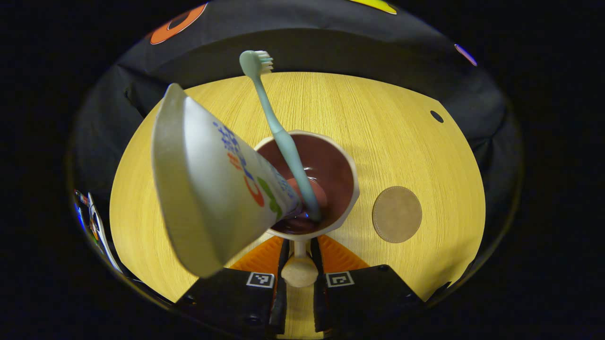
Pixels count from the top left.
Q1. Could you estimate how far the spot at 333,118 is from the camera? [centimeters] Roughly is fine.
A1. Approximately 32 centimeters.

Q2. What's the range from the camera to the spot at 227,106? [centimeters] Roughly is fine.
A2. Approximately 35 centimeters.

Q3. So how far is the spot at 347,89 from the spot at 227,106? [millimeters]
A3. Approximately 349 millimeters.

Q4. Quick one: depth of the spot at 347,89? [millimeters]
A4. Approximately 368 millimeters.

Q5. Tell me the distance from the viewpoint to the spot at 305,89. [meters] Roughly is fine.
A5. Approximately 0.36 meters.

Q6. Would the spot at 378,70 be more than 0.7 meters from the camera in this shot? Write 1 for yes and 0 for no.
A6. 0

